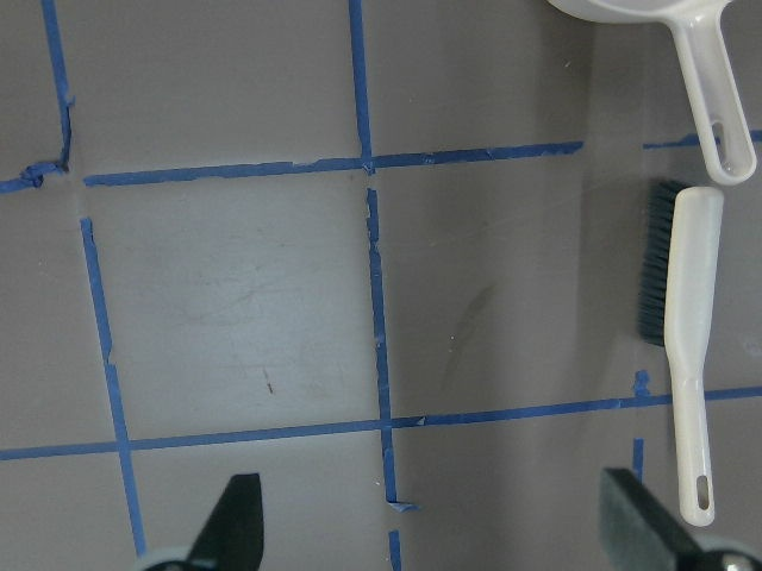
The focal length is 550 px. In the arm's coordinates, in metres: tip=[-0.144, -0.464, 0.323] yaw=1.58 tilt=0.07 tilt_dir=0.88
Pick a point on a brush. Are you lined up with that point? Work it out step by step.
Brush: pixel (684, 214)
Where the gripper would land: (381, 294)
Error right in the image ≈ 0.238 m
Error up in the image ≈ 0.065 m
Image right, in the arm's axes = (cos(yaw), sin(yaw)) = (cos(1.58), sin(1.58)) = (-0.009, 1.000)
Image up, in the arm's axes = (-sin(yaw), cos(yaw)) = (-1.000, -0.009)
Move = error right × image right + error up × image up = 0.238 × (-0.009, 1.000) + 0.065 × (-1.000, -0.009) = (-0.067, 0.237) m
New position = tip + move = (-0.144, -0.464) + (-0.067, 0.237) = (-0.211, -0.227) m
Distance to move = √((-0.067)² + 0.237²) = 0.246 m
Lined up (within 0.02 m)? 0.246 ≥ 0.02, so no
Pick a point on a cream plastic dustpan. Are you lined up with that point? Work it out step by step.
Cream plastic dustpan: pixel (692, 20)
Where the gripper would land: (381, 294)
Error right in the image ≈ 0.226 m
Error up in the image ≈ 0.204 m
Image right, in the arm's axes = (cos(yaw), sin(yaw)) = (cos(1.58), sin(1.58)) = (-0.009, 1.000)
Image up, in the arm's axes = (-sin(yaw), cos(yaw)) = (-1.000, -0.009)
Move = error right × image right + error up × image up = 0.226 × (-0.009, 1.000) + 0.204 × (-1.000, -0.009) = (-0.206, 0.224) m
New position = tip + move = (-0.144, -0.464) + (-0.206, 0.224) = (-0.350, -0.240) m
Distance to move = √((-0.206)² + 0.224²) = 0.304 m
Lined up (within 0.02 m)? 0.304 ≥ 0.02, so no
